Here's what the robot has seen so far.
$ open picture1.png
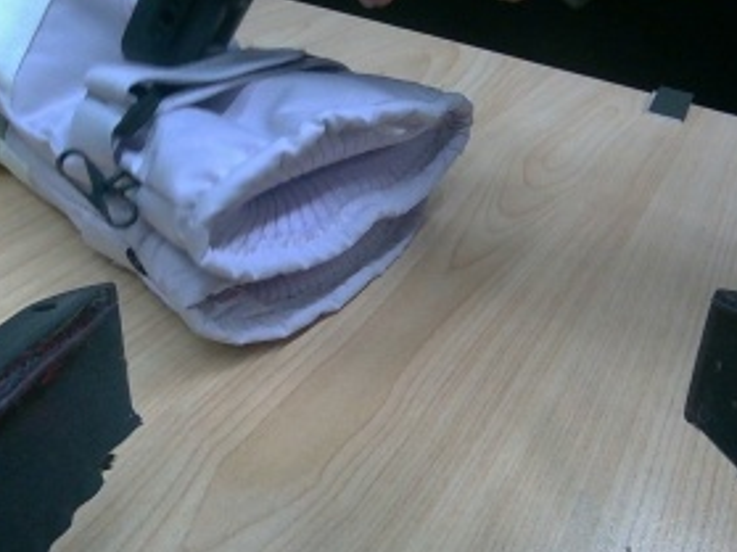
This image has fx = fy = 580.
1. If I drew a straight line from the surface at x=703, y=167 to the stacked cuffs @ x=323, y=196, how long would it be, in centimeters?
22.3
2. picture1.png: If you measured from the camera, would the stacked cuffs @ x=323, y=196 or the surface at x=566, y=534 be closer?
surface at x=566, y=534
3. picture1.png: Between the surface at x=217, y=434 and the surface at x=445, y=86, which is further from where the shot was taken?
surface at x=445, y=86
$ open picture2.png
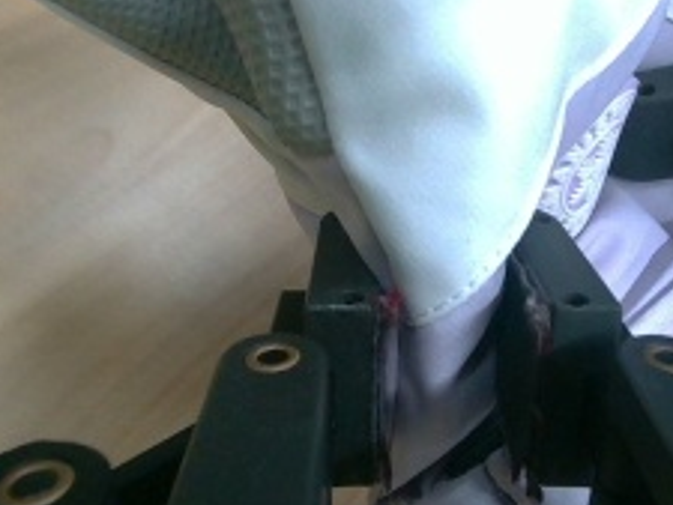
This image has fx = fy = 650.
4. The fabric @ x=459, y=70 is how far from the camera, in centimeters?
7.2
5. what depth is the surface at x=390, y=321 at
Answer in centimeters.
8.4
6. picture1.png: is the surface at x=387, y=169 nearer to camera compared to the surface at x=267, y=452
no
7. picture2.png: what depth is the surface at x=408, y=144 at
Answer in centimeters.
7.5
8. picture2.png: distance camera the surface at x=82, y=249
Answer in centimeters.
21.1
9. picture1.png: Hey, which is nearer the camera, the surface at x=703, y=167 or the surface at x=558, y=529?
surface at x=558, y=529
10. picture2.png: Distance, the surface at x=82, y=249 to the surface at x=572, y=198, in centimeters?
15.7
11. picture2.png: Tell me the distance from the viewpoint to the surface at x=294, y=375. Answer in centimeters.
7.1
